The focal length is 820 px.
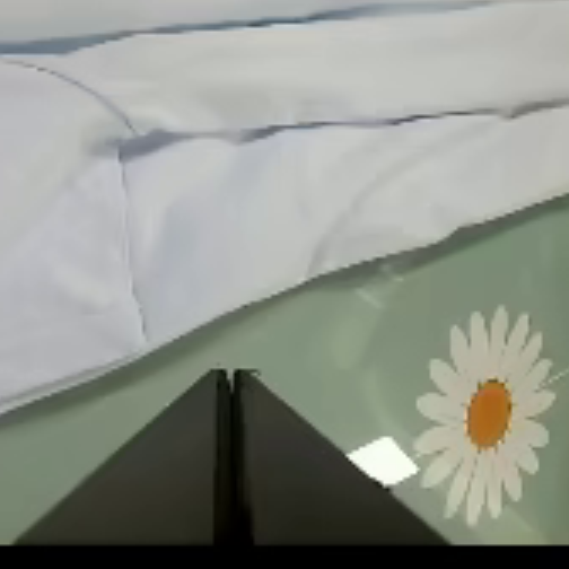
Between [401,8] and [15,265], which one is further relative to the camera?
[401,8]

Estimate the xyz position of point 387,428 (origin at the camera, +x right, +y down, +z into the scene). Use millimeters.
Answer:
(51, 72, 411)

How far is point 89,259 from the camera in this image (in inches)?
11.92

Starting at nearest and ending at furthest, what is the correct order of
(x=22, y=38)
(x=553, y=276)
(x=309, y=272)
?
1. (x=22, y=38)
2. (x=309, y=272)
3. (x=553, y=276)

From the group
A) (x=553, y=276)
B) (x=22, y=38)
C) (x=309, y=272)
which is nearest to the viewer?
(x=22, y=38)

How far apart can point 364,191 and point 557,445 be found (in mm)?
224

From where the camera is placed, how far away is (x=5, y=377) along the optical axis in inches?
11.22

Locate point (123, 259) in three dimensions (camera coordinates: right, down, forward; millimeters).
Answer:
(-62, -10, 312)

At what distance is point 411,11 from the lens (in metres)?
0.40

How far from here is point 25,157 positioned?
285 mm

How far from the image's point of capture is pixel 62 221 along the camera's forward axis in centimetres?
29.5

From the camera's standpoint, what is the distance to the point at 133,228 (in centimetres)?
31.3

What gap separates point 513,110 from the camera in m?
0.45

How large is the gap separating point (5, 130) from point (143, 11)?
7.3 centimetres

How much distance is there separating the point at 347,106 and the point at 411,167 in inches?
2.02

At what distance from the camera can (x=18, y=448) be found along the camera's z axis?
11.43 inches

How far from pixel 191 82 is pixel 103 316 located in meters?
0.10

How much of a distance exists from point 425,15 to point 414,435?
21.2cm

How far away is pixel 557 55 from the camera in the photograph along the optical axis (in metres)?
0.47

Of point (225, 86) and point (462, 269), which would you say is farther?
point (462, 269)

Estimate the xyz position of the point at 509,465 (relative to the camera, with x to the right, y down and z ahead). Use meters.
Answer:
(0.129, 0.104, 0.476)

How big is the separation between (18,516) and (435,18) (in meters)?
0.30
